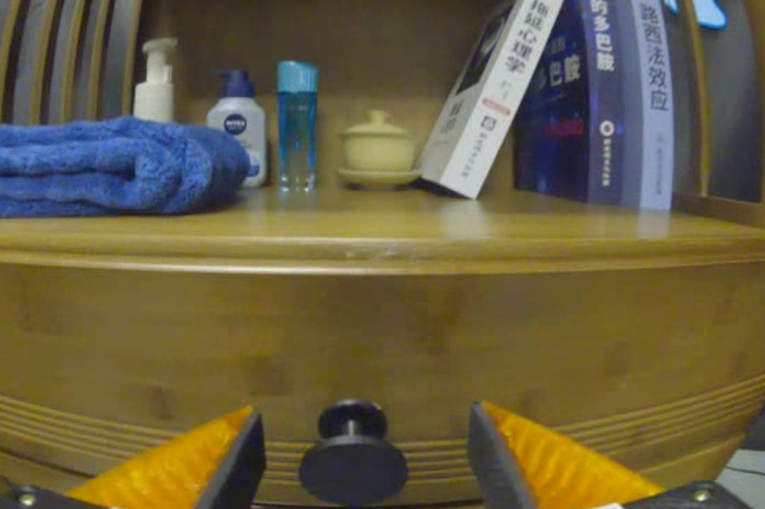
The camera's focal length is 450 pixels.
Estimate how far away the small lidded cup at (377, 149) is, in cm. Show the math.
Actual size ≈ 6.9 cm
Edges: (340, 149), (417, 149)
Size in pixels = 417 - 340 = 77 px
Distance = focal length * actual size / size in pixels = 450 * 6.9 / 77 = 40.3 cm
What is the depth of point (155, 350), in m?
0.158
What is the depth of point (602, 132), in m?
0.327
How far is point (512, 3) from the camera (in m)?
0.363
